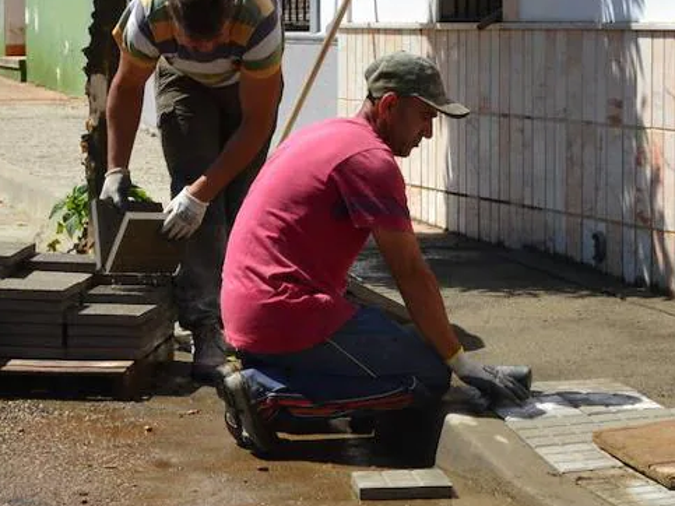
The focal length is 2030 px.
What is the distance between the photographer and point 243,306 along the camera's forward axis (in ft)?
20.8

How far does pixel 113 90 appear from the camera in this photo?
7799 mm

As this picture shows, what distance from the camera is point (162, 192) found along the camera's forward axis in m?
12.7

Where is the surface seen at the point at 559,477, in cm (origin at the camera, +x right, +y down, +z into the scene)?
(64, 65, 591)

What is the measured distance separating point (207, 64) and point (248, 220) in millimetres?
1349

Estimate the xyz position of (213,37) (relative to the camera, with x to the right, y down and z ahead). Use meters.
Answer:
(-0.44, -0.77, 7.31)

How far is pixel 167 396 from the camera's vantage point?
746 centimetres

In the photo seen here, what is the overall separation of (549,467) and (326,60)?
7.21 metres

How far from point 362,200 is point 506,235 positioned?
4530 millimetres

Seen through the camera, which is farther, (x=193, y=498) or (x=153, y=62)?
(x=153, y=62)

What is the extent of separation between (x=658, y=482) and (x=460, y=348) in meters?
0.88

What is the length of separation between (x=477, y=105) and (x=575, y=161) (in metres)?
1.15

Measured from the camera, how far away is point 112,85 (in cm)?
781

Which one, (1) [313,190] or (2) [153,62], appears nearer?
(1) [313,190]

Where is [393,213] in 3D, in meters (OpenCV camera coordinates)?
(0.17, -0.12, 6.12)

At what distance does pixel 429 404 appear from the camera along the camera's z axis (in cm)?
640

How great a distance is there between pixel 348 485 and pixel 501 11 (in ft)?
16.4

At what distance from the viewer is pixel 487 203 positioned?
10800 millimetres

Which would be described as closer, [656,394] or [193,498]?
[193,498]

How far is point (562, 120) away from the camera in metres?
9.83

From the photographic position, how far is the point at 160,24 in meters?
7.58
